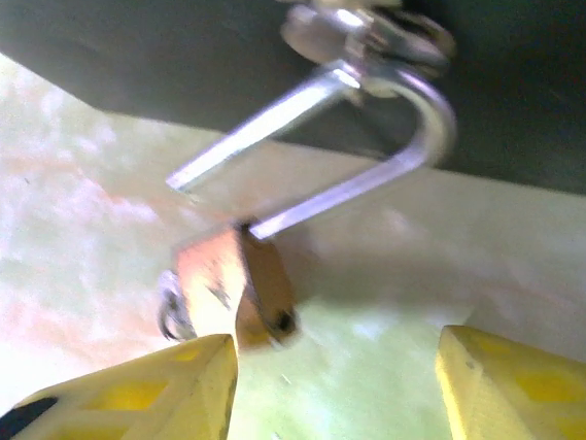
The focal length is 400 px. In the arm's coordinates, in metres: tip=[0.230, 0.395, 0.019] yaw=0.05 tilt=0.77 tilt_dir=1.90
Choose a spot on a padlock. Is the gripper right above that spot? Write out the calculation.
Padlock: at (230, 285)
Going straight down, the gripper lands at: (347, 347)
Error right in the image ≈ -0.022 m
Error up in the image ≈ 0.014 m
Image right, in the arm's axes = (cos(yaw), sin(yaw)) = (cos(0.05), sin(0.05)) = (0.999, 0.050)
Image up, in the arm's axes = (-sin(yaw), cos(yaw)) = (-0.050, 0.999)
Move = error right * image right + error up * image up = -0.022 * (0.999, 0.050) + 0.014 * (-0.050, 0.999) = (-0.023, 0.013) m
Target = tip + move = (0.230, 0.395) + (-0.023, 0.013) = (0.207, 0.408) m
Distance to move = sqrt((-0.023)^2 + 0.013^2) = 0.026 m
Lined up (within 0.02 m)? 0.026 >= 0.02, so no
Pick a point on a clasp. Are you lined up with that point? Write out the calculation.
Clasp: at (348, 27)
Going straight down, the gripper lands at: (347, 347)
Error right in the image ≈ 0.015 m
Error up in the image ≈ 0.048 m
Image right, in the arm's axes = (cos(yaw), sin(yaw)) = (cos(0.05), sin(0.05)) = (0.999, 0.050)
Image up, in the arm's axes = (-sin(yaw), cos(yaw)) = (-0.050, 0.999)
Move = error right * image right + error up * image up = 0.015 * (0.999, 0.050) + 0.048 * (-0.050, 0.999) = (0.013, 0.049) m
Target = tip + move = (0.230, 0.395) + (0.013, 0.049) = (0.243, 0.444) m
Distance to move = sqrt(0.013^2 + 0.049^2) = 0.051 m
Lined up (within 0.02 m)? 0.051 >= 0.02, so no
